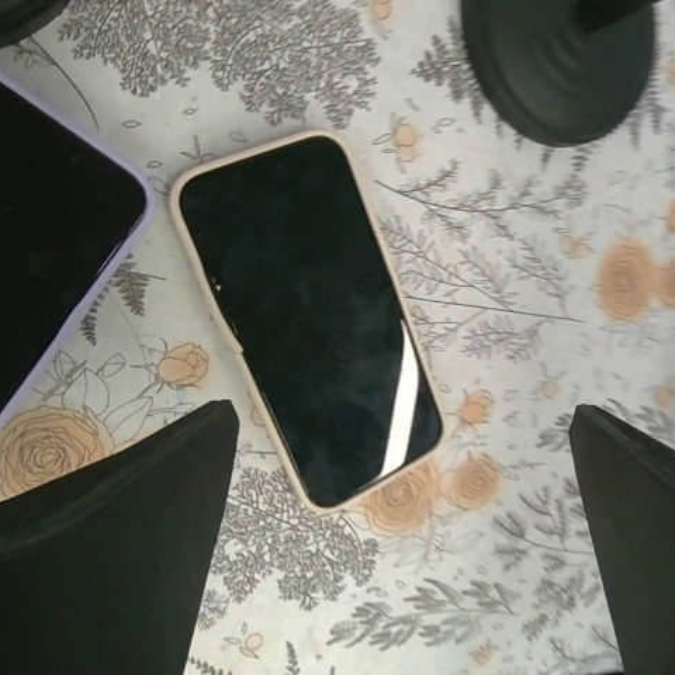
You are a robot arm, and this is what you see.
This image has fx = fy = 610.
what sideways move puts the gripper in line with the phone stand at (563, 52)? 0.071m right
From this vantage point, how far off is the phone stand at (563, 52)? about 0.282m
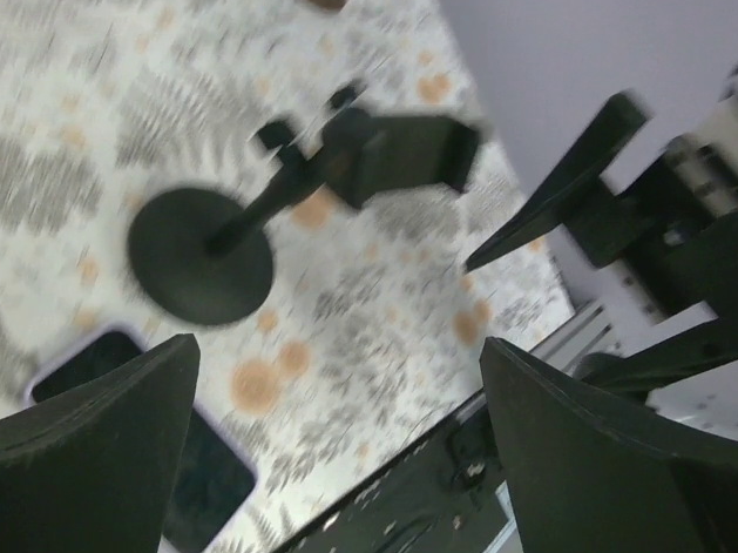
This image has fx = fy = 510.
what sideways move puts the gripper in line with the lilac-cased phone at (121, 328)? 0.148m left
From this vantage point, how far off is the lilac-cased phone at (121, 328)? about 0.331m
